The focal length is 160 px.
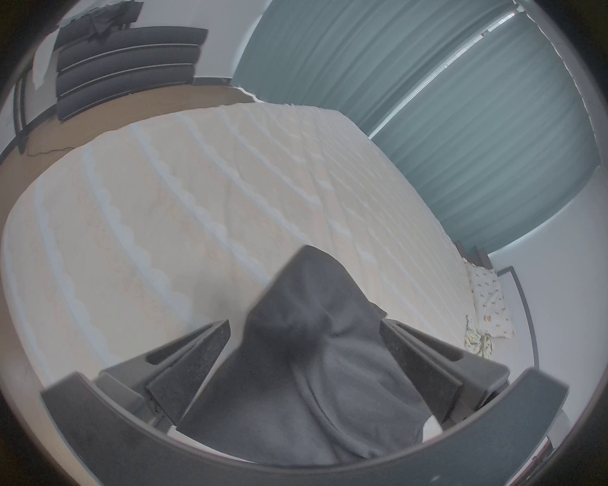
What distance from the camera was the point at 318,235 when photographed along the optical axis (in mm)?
230

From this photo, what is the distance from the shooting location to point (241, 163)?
0.21 m

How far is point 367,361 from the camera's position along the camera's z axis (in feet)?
0.49

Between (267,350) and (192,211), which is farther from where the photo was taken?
(192,211)

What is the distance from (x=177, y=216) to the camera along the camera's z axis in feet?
0.45

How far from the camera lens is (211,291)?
13.0cm

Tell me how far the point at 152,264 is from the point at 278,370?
0.14m

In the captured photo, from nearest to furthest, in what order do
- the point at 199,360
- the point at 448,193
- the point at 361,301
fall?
the point at 199,360 < the point at 361,301 < the point at 448,193

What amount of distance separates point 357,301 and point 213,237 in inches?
6.80

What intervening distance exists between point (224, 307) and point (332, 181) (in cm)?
30.5

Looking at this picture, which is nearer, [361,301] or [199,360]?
[199,360]

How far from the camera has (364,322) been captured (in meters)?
0.17

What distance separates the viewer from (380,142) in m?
1.17

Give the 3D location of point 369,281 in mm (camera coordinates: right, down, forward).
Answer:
(106, 62, 248)

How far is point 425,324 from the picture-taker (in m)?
0.30

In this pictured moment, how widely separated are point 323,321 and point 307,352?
1.26 inches

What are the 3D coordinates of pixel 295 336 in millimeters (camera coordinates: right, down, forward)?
(-6, 78, 126)

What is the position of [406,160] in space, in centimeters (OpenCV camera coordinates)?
(87.7, -70.2, 115.9)

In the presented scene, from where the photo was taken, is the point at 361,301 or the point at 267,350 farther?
the point at 361,301

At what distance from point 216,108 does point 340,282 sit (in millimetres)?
374

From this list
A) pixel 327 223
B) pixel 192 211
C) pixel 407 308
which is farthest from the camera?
pixel 407 308

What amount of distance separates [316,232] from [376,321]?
14.3 cm

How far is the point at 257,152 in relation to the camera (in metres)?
0.24
